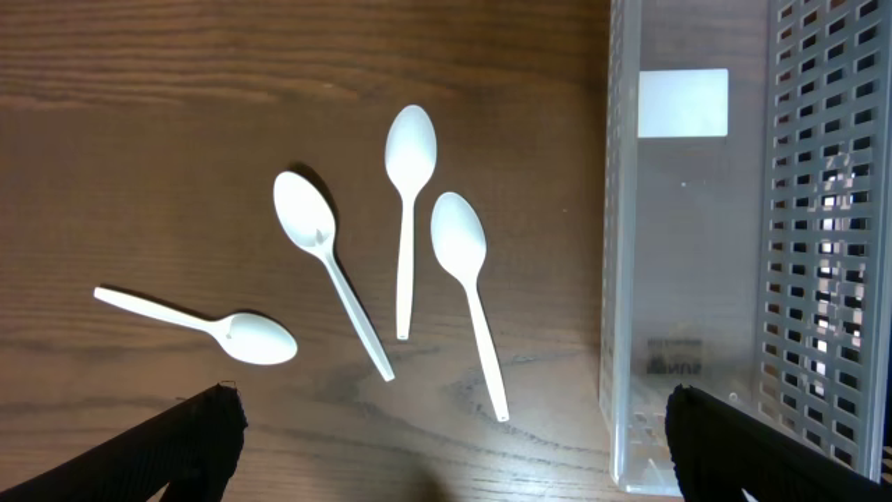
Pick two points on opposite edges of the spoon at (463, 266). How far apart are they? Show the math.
Real span ≈ 15.2 cm
Opposite edges: (449, 193), (490, 400)
Span in the image = √((490 - 449)² + (400 - 193)²) = 211 px
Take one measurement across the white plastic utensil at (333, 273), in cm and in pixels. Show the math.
Real span ≈ 16.9 cm
Opposite edges: (283, 172), (387, 380)
Span in the image = √((387 - 283)² + (380 - 172)²) = 233 px
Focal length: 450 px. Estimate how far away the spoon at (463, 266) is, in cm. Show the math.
Depth = focal length × real span / span in the image = 450 × 15.2 / 211 = 32.4 cm
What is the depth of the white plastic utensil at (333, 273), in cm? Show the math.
Depth = focal length × real span / span in the image = 450 × 16.9 / 233 = 32.6 cm
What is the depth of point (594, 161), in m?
0.32
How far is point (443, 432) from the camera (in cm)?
33.2
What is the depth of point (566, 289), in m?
0.32
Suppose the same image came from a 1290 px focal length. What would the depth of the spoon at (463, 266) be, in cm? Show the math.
Depth = focal length × real span / span in the image = 1290 × 15.2 / 211 = 92.9 cm
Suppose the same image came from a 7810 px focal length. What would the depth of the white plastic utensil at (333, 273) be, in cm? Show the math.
Depth = focal length × real span / span in the image = 7810 × 16.9 / 233 = 566.5 cm
